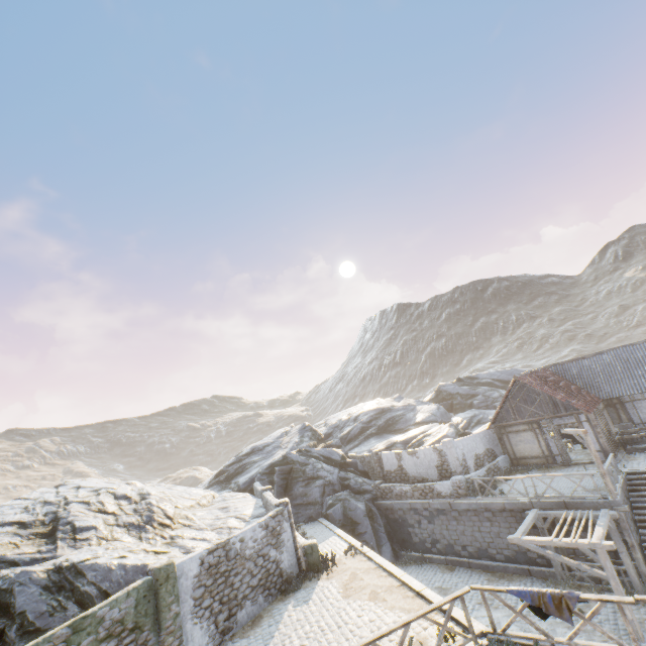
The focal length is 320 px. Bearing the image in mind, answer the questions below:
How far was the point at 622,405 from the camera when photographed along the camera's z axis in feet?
73.4

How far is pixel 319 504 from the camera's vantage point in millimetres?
22953

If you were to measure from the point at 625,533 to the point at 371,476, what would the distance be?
50.2 ft

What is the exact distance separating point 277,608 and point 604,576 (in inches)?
479

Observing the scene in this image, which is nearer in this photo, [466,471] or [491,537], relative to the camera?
[491,537]

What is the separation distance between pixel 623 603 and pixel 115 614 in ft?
42.6

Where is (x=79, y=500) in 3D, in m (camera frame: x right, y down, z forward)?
(-13.76, 10.00, 18.23)

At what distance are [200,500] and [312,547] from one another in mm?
13405

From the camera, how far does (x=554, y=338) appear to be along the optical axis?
258 feet

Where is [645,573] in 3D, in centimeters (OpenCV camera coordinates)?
(1315, 1023, 1317)

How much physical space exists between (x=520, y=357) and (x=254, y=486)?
7677 cm

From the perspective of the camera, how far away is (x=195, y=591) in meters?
11.2

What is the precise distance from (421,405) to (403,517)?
18457mm

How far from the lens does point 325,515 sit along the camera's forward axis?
22172 millimetres

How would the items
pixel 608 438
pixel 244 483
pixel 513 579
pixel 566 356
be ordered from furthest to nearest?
pixel 566 356, pixel 244 483, pixel 608 438, pixel 513 579

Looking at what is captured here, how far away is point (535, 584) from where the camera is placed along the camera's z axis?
1524 centimetres

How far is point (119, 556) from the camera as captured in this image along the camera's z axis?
12.5m

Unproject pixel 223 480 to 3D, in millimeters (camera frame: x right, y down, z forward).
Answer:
(-9994, 15879, 32469)

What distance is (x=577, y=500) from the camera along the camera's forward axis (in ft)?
49.5

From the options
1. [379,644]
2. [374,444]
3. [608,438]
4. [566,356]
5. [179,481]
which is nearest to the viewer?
[379,644]

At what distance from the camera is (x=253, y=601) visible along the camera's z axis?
12594mm

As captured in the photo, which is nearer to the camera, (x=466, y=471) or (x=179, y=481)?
(x=466, y=471)

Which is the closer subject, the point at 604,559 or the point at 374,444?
the point at 604,559
